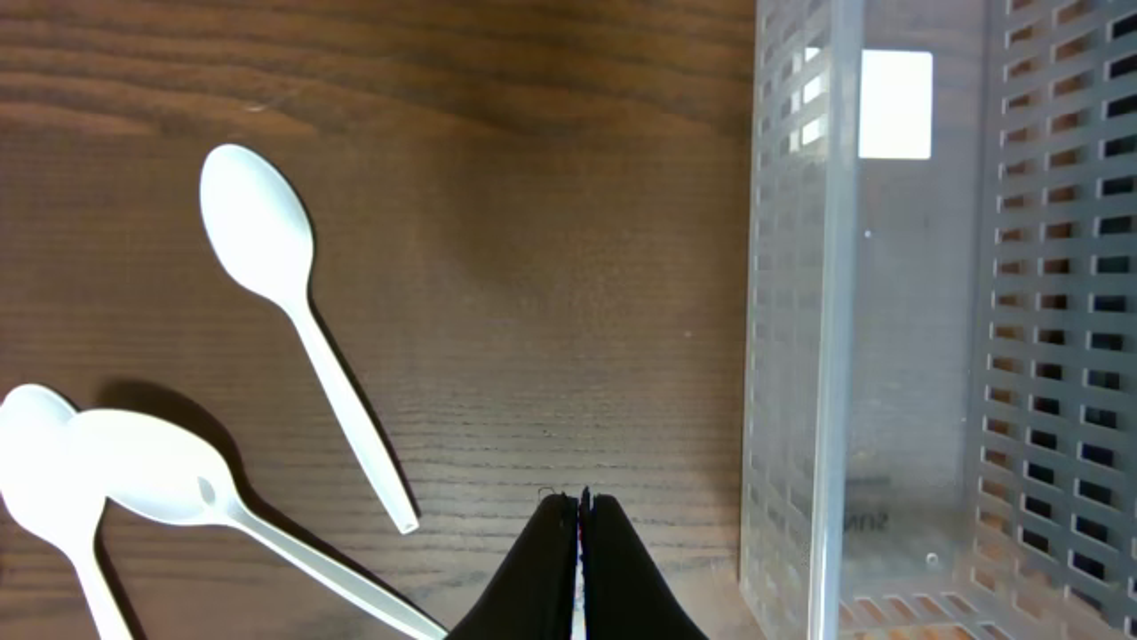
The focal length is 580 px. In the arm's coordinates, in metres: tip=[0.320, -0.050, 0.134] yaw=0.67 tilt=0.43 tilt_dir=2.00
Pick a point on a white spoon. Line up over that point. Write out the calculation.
White spoon: at (54, 498)
Going straight down, the gripper lands at: (531, 389)
Error right in the picture ≈ -0.185 m
Error up in the picture ≈ -0.041 m
Picture right, in the arm's axes = (cos(yaw), sin(yaw)) = (cos(0.67), sin(0.67)) = (0.784, 0.621)
Picture up, in the arm's axes = (-sin(yaw), cos(yaw)) = (-0.621, 0.784)
Move = error right × picture right + error up × picture up = -0.185 × (0.784, 0.621) + (-0.041) × (-0.621, 0.784) = (-0.120, -0.147) m
Target = tip + move = (0.320, -0.050) + (-0.120, -0.147) = (0.200, -0.197) m
Distance to move = √((-0.120)² + (-0.147)²) = 0.190 m
Lined up to begin with (within 0.02 m)? 0.190 ≥ 0.02, so no
